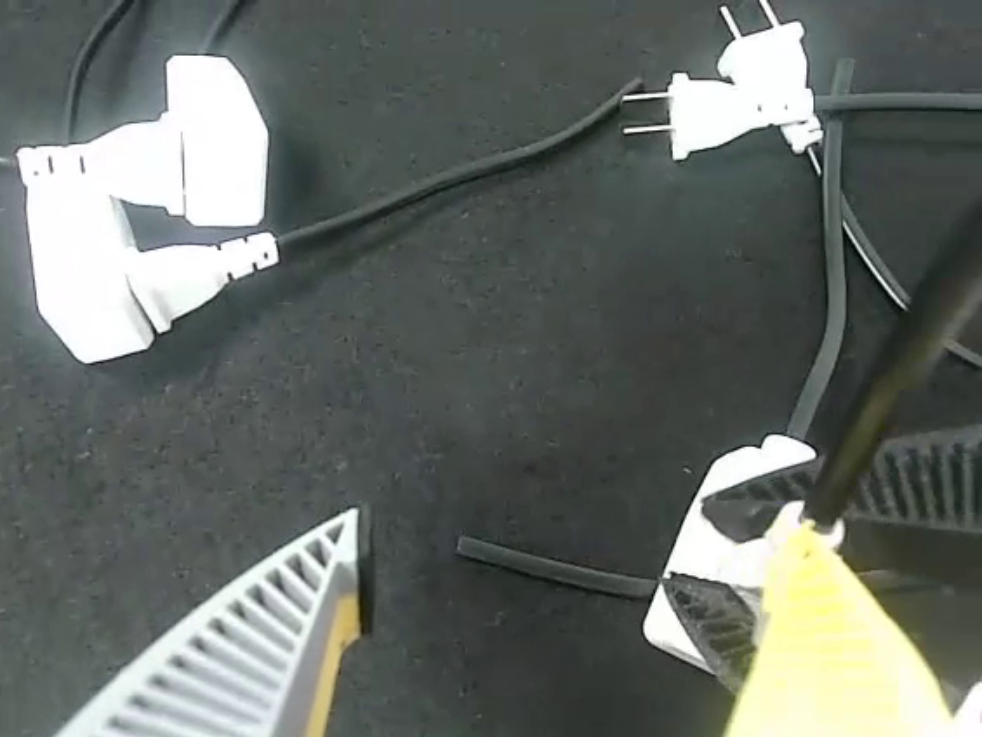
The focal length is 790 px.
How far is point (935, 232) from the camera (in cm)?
22.6
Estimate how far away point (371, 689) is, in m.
0.183
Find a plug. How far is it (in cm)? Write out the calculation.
Position in the image: (713, 113)
Edge pixels: (674, 76), (705, 148)
Size in pixels = √((705 - 674)² + (148 - 76)²) = 78 px
True size ≈ 2.4 cm
Distance from the camera = focal length × true size / size in pixels = 790 × 2.4 / 78 = 24.3 cm
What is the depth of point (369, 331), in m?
0.218
